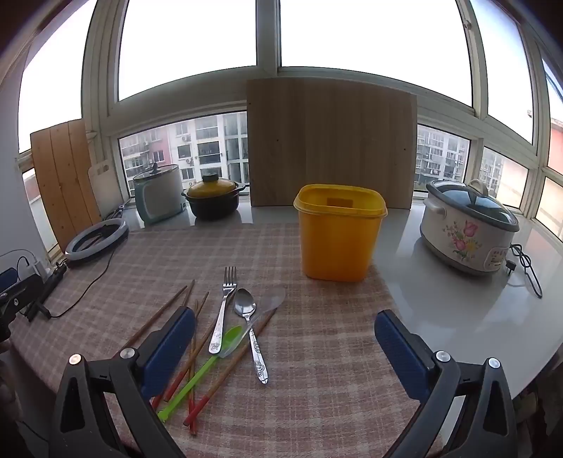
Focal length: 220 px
Do you know how wide the yellow plastic bin at (339, 218) is (mm)? Reply in plain English.
The yellow plastic bin at (339, 218) is roughly 123 mm across.

Could you check which is nearer to the camera, the green-handled utensil at (231, 334) or the metal spoon at (245, 305)? Reply in plain English.
In this photo, of the green-handled utensil at (231, 334) and the metal spoon at (245, 305), the one closer to the camera is the green-handled utensil.

How much length does the yellow plastic bin at (339, 218) have (mm)? Reply in plain English.
Physically, the yellow plastic bin at (339, 218) is about 177 mm in length.

